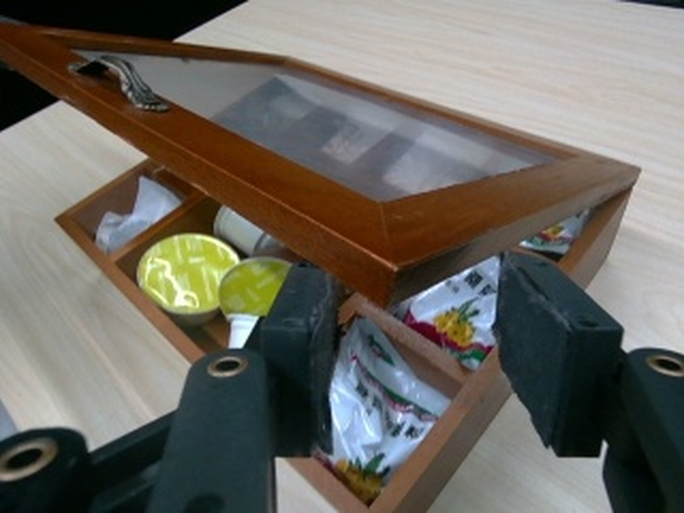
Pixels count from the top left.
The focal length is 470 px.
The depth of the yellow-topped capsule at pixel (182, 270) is 0.257 m.
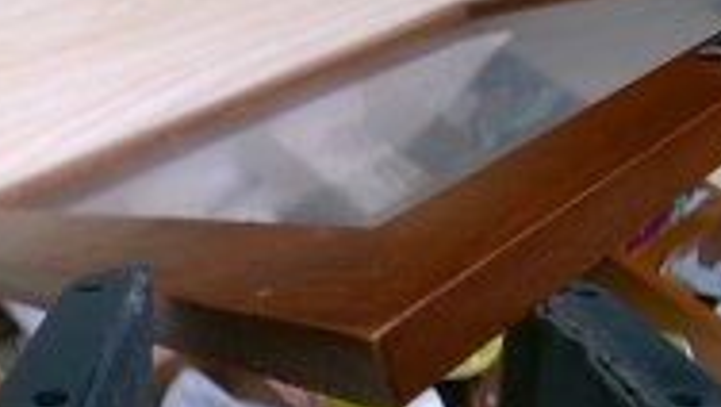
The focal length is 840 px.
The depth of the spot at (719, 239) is 0.327 m.
